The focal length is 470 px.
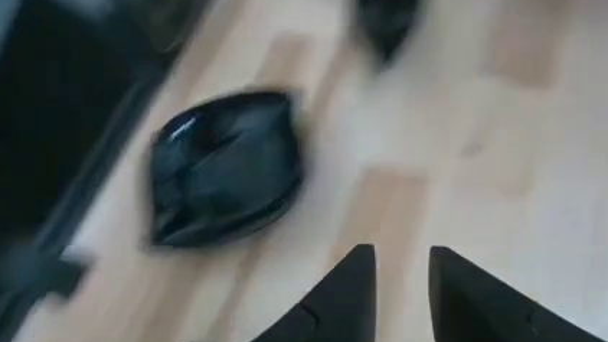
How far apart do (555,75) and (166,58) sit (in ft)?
0.819

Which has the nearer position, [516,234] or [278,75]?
[516,234]

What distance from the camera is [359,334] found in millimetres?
68

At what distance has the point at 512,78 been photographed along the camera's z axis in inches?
10.73

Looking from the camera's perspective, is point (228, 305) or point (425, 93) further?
point (425, 93)

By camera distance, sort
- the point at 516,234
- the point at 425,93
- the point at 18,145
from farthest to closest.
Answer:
the point at 18,145
the point at 425,93
the point at 516,234

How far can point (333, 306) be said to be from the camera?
0.073 m

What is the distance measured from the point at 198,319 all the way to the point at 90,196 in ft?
0.340

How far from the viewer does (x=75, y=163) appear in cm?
30.2

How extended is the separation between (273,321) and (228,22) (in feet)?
0.672

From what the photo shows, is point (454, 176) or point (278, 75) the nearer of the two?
point (454, 176)

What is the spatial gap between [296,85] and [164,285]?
0.139 meters

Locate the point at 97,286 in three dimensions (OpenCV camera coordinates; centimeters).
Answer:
(-11.0, 6.2, 26.4)

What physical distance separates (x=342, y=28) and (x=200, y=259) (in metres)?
0.172

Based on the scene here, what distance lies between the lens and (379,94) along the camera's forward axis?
28.4 cm

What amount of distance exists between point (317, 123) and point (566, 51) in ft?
0.527

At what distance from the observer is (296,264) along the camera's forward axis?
24.7 cm

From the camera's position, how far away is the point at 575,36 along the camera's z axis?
0.277 m

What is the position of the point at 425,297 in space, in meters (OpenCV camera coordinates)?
(0.061, 0.063, 0.227)

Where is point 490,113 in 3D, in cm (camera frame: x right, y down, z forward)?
(11.0, -3.4, 26.5)

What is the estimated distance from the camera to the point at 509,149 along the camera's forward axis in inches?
9.95

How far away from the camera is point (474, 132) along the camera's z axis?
262 mm

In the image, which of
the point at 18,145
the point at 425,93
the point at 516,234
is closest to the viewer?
the point at 516,234
